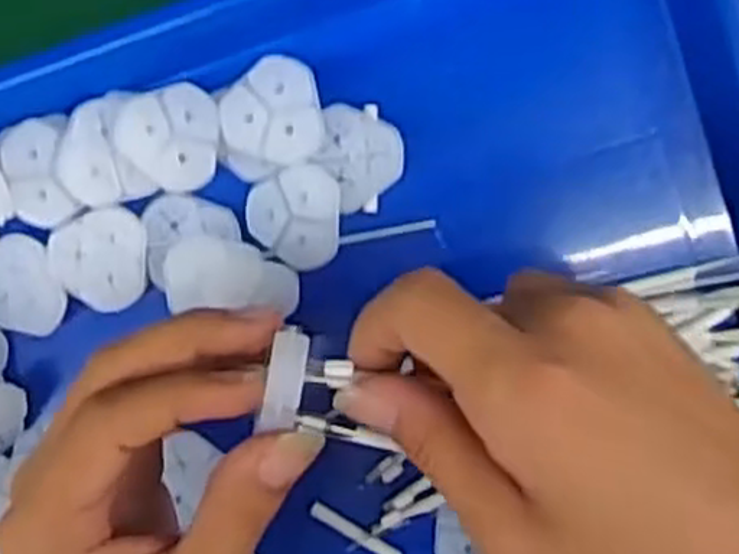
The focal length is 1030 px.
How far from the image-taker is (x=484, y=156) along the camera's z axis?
386 mm

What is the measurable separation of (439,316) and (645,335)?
0.179 ft

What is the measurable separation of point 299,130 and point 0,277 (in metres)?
0.125

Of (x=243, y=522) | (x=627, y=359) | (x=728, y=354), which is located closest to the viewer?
(x=627, y=359)

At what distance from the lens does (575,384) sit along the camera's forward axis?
0.809ft

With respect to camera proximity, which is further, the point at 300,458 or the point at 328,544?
the point at 328,544

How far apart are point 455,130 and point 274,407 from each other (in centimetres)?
14.6

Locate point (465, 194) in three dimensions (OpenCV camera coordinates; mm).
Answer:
(35, -31, 386)

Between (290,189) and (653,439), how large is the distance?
17.0 centimetres

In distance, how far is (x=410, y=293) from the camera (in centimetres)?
27.1

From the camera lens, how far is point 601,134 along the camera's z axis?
38.1 centimetres

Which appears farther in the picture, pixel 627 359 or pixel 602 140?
pixel 602 140

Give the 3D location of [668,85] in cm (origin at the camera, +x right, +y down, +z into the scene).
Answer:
(10.6, -6.8, 37.4)

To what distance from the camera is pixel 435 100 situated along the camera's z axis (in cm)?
38.4

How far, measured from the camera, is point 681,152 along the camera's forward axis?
376 mm

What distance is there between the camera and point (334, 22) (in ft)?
1.236

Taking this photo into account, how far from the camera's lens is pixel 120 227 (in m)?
0.374

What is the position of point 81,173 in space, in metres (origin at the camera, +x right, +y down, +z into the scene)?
(-0.103, -0.037, 0.368)

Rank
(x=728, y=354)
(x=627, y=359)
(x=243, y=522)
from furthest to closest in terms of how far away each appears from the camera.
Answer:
(x=728, y=354)
(x=243, y=522)
(x=627, y=359)

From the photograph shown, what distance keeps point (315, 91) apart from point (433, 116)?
0.047m

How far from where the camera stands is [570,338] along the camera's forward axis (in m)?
0.255

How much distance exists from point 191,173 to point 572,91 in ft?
0.464
